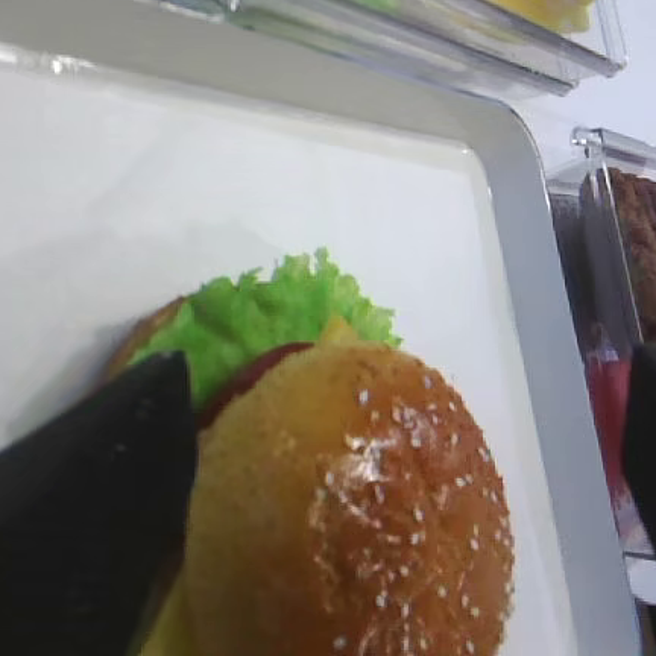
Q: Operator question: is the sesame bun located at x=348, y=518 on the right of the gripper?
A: no
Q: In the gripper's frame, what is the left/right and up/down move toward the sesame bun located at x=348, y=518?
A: left: 0.011 m / down: 0.023 m
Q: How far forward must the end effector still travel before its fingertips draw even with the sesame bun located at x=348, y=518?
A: 0.006 m
